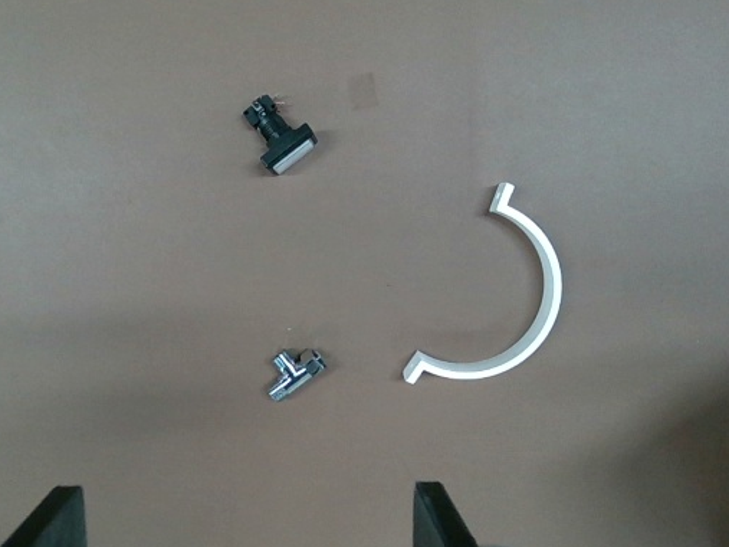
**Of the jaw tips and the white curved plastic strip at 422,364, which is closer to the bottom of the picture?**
the jaw tips

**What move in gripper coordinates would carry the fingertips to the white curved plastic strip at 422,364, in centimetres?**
right 12.9 centimetres, down 3.7 centimetres, forward 32.9 centimetres

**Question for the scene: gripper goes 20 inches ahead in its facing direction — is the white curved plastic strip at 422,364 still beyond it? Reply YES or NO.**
NO

